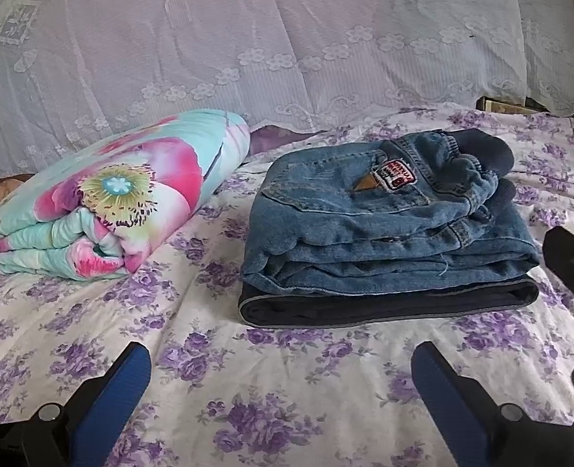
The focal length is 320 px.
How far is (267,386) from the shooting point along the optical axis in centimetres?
18.2

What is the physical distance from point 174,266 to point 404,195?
228mm

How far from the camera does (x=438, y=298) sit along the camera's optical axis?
0.22 meters

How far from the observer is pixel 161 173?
0.35 metres

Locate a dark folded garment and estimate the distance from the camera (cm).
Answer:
[387, 306], 22.0 cm

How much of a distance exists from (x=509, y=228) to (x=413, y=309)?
105 millimetres

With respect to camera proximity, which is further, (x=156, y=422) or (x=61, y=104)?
(x=61, y=104)

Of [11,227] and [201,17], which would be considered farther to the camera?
[201,17]

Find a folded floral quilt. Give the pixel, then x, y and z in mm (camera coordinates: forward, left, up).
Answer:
(113, 208), at (283, 172, 28)

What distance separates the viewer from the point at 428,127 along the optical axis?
1.592ft

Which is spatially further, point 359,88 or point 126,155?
point 359,88

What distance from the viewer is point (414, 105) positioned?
0.53m

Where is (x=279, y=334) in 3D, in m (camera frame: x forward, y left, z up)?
(0.223, 0.005, -0.073)

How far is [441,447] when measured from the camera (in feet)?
0.41

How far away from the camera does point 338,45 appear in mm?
530

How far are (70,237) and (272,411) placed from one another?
0.934 feet

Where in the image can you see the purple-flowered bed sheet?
(273, 415)

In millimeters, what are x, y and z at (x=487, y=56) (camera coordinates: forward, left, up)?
(448, -378, 343)

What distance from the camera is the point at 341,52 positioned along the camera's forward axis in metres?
0.54

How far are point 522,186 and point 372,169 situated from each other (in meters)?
0.29
